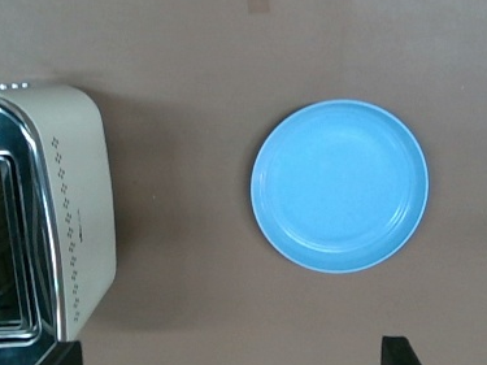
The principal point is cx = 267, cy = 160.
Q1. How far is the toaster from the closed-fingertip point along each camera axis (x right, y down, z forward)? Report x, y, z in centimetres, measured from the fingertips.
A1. -18.7, -6.7, 22.0

